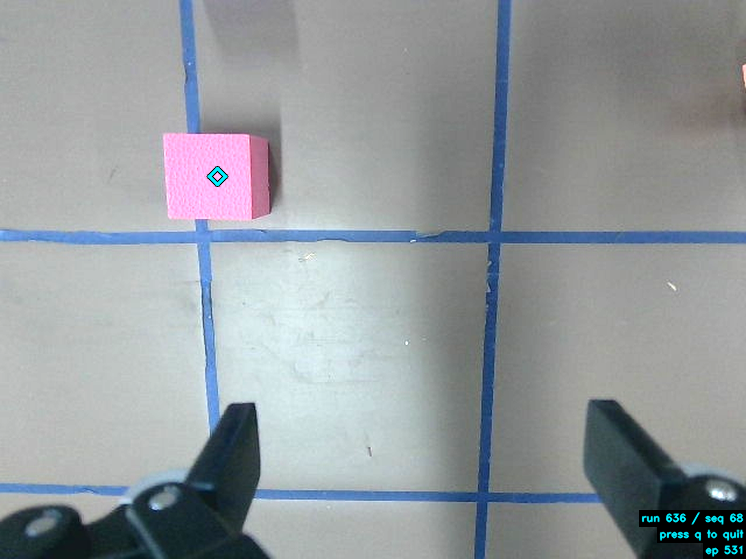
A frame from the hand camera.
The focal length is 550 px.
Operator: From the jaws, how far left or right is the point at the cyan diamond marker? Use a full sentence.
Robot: For the fingers to line up with the point at the cyan diamond marker, the hand should shift 13.2 cm left.
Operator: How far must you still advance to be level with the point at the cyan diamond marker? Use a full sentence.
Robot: Ignoring sideways offset, the point at the cyan diamond marker is ahead of the fingertips along the approach axis by 23.4 cm.
